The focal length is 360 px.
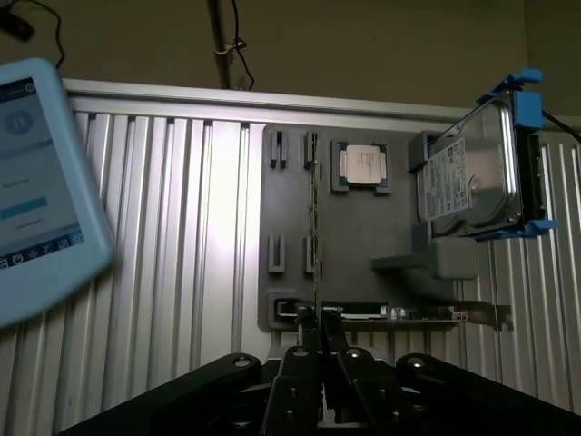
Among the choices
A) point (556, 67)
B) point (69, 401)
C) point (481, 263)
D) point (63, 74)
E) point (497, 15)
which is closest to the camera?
point (69, 401)

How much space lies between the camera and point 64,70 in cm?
120.7

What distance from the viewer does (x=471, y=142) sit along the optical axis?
293 mm

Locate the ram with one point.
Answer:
[313, 218]

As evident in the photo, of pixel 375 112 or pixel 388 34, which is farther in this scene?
pixel 388 34

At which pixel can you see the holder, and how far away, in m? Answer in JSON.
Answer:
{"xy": [363, 262], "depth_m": 0.373}

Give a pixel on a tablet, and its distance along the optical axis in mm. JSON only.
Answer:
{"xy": [36, 182], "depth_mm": 318}

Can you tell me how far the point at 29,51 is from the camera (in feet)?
3.953

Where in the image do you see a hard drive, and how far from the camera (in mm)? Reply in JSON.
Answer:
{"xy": [471, 177], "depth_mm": 291}

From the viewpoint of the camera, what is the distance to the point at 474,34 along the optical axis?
4.648 ft

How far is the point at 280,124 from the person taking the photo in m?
0.392

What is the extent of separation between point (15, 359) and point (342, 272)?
318 millimetres

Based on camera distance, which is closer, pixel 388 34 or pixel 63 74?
pixel 63 74

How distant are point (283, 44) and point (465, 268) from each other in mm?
1272

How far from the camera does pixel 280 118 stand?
0.393 m

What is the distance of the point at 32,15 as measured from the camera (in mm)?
1225

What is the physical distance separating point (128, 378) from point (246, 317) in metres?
0.122

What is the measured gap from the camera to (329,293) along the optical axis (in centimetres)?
36.2

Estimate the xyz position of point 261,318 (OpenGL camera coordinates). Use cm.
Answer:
(-2.8, -9.6, -35.5)

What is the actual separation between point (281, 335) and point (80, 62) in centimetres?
130.2

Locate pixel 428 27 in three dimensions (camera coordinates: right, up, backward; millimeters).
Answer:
(549, 766, -1396)
